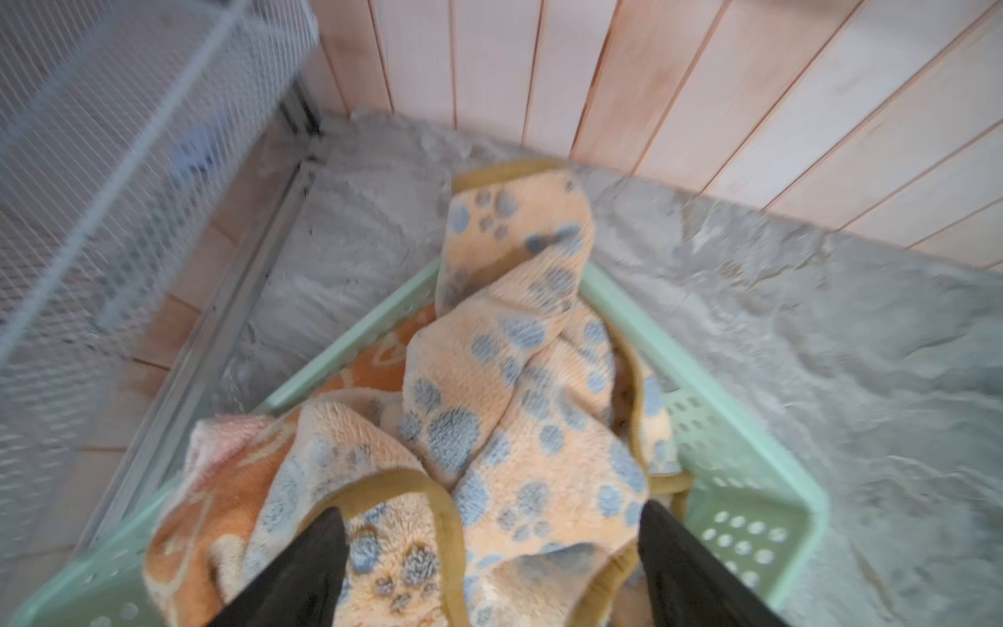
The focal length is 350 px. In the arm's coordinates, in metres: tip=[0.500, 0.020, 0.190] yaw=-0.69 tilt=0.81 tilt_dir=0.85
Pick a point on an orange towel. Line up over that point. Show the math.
Orange towel: at (374, 358)
Where the gripper would land: (482, 499)
Gap right in the image: about -0.064 m
Gap up in the image: about 0.069 m
Image right, in the arm's axes = (cos(yaw), sin(yaw)) = (cos(-0.69), sin(-0.69)) = (0.771, -0.637)
Image up, in the arm's axes = (-sin(yaw), cos(yaw)) = (0.637, 0.771)
Move = gap right * image right + gap up * image up = -0.064 * (0.771, -0.637) + 0.069 * (0.637, 0.771) = (-0.005, 0.094) m
New position = tip + move = (0.500, 0.020) + (-0.005, 0.094) = (0.495, 0.114) m
Length of the move = sqrt((-0.005)^2 + 0.094^2) = 0.094 m
Lined up before moving (within 0.02 m)? 0.094 >= 0.02, so no
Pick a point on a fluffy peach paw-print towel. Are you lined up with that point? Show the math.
Fluffy peach paw-print towel: at (516, 380)
Where the gripper would land: (482, 499)
Gap right in the image: about 0.018 m
Gap up in the image: about 0.051 m
Image right, in the arm's axes = (cos(yaw), sin(yaw)) = (cos(-0.69), sin(-0.69)) = (0.771, -0.637)
Image up, in the arm's axes = (-sin(yaw), cos(yaw)) = (0.637, 0.771)
Move = gap right * image right + gap up * image up = 0.018 * (0.771, -0.637) + 0.051 * (0.637, 0.771) = (0.046, 0.028) m
New position = tip + move = (0.500, 0.020) + (0.046, 0.028) = (0.546, 0.048) m
Length of the move = sqrt(0.046^2 + 0.028^2) = 0.054 m
Lined up (within 0.02 m)? 0.054 >= 0.02, so no
